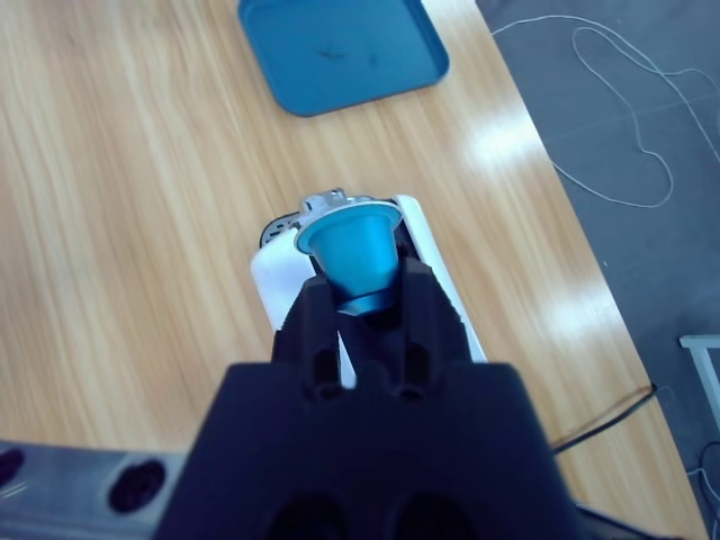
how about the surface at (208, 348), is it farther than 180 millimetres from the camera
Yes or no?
yes

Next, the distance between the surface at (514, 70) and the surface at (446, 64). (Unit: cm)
approx. 128.7 centimetres

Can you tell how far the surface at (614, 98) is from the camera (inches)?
approx. 61.0 inches

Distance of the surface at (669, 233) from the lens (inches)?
approx. 58.7 inches

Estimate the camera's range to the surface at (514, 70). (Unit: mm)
approx. 1430 millimetres

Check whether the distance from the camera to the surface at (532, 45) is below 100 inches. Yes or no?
yes

